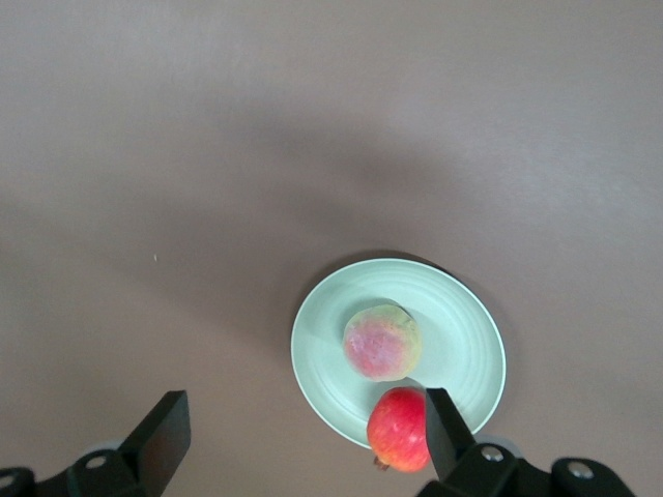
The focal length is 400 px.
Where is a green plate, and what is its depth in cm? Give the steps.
Location: (463, 361)
Edges: (293, 364), (499, 334)
Span in the image = √((499 − 293)² + (364 − 334)²) = 208 px
True span ≈ 22.2 cm
Distance from the camera = focal length × true span / span in the image = 400 × 22.2 / 208 = 42.7 cm
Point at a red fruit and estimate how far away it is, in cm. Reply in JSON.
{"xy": [397, 421], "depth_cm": 38.4}
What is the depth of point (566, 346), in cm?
38.5
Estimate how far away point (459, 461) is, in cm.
10.4
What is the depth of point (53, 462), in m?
0.65
